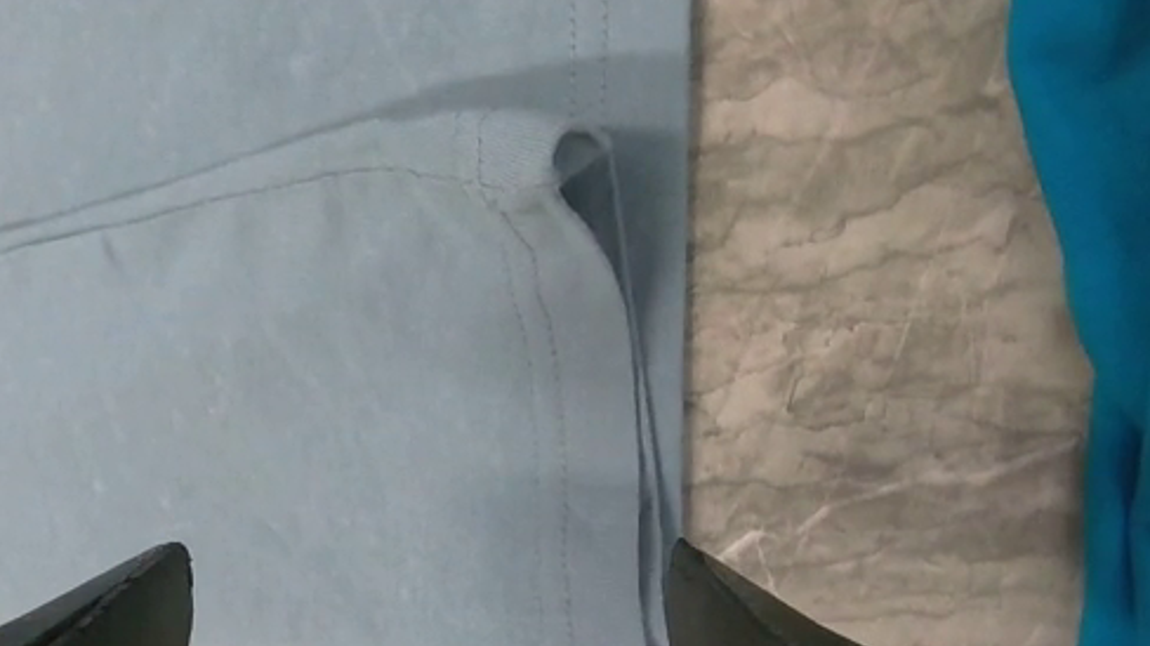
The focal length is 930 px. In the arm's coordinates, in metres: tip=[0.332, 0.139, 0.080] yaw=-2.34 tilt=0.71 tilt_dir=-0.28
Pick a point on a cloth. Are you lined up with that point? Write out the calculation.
Cloth: pixel (1101, 27)
Where the gripper would land if lowered straight down: (548, 463)
Error right in the picture ≈ 0.090 m
Error up in the picture ≈ 0.083 m
Picture right, in the arm's axes = (cos(yaw), sin(yaw)) = (cos(-2.34), sin(-2.34)) = (-0.696, -0.718)
Picture up, in the arm's axes = (-sin(yaw), cos(yaw)) = (0.718, -0.696)
Move = error right · picture right + error up · picture up = 0.090 · (-0.696, -0.718) + 0.083 · (0.718, -0.696) = (-0.003, -0.122) m
Goal = tip + move = (0.332, 0.139) + (-0.003, -0.122) = (0.329, 0.017) m
Length of the move = √((-0.003)² + (-0.122)²) = 0.122 m
Lined up (within 0.02 m)? 0.122 ≥ 0.02, so no
